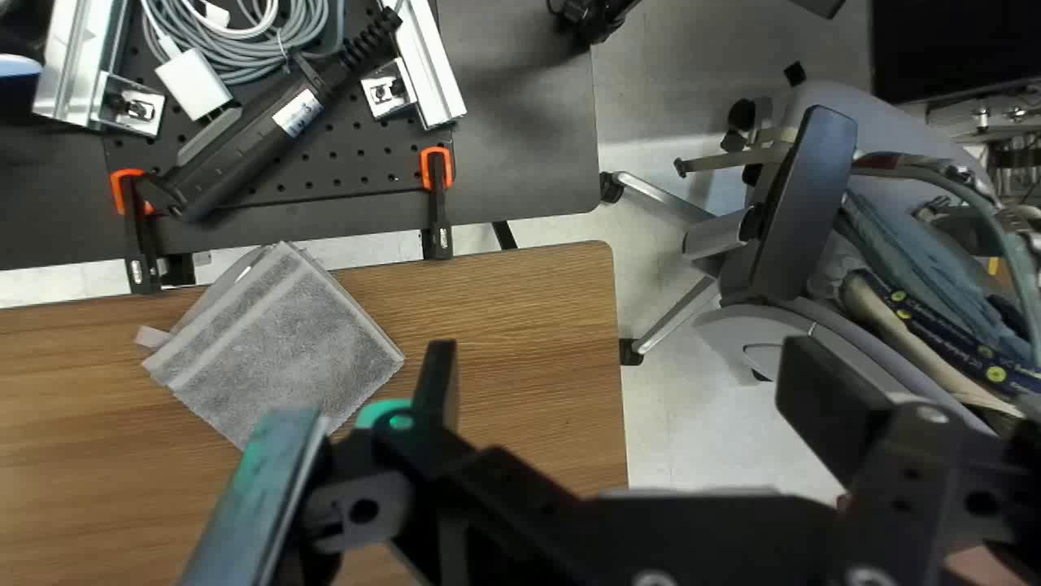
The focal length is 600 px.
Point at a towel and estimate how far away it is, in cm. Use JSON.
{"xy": [280, 351], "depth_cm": 56.0}
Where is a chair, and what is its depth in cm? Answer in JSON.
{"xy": [794, 196], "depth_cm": 80.3}
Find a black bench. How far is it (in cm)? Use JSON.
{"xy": [528, 163], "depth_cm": 63.2}
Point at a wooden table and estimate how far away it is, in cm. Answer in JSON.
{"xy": [521, 326], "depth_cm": 65.3}
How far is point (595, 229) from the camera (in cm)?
150.2
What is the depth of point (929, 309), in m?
0.789
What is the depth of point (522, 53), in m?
0.615
